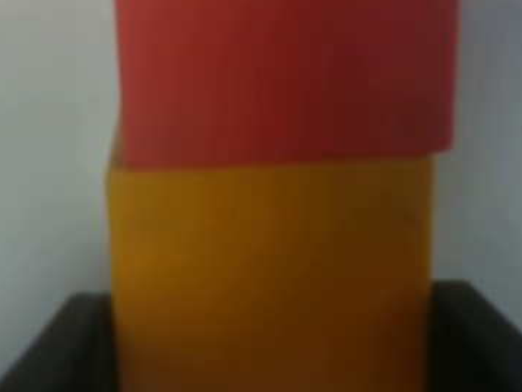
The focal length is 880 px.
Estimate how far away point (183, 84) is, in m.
0.099
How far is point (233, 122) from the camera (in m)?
0.101
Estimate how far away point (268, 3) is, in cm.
9.8
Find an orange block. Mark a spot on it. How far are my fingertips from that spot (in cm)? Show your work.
Where the fingertips would meet: at (259, 345), depth ≈ 12.0 cm
Orange block: at (272, 285), depth ≈ 11.0 cm
Ahead = object depth - fingertip depth = 11.0 - 12.0 = -1.0 cm
Right of the fingertips ≈ 0.1 cm
Down from the fingertips ≈ -1.0 cm
Straight-line distance = sqrt(ahead^2 + right^2 + down^2) = sqrt((-1.0)^2 + 0.1^2 + (-1.0)^2) = 1.4 cm
